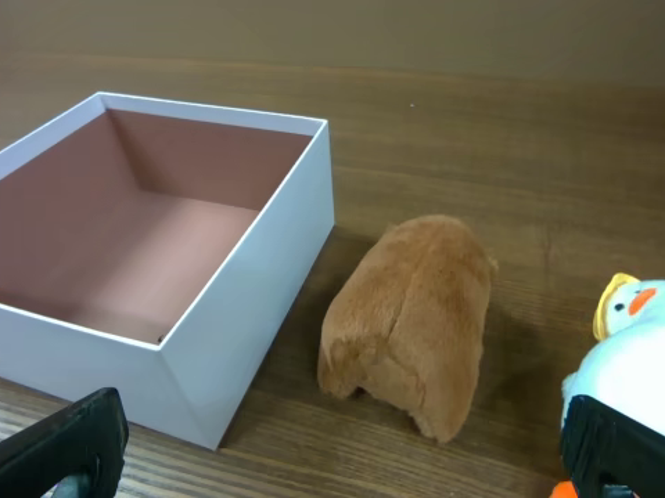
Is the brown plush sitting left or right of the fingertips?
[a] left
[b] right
[b]

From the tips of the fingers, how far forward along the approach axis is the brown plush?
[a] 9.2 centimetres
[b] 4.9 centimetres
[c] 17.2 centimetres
[a]

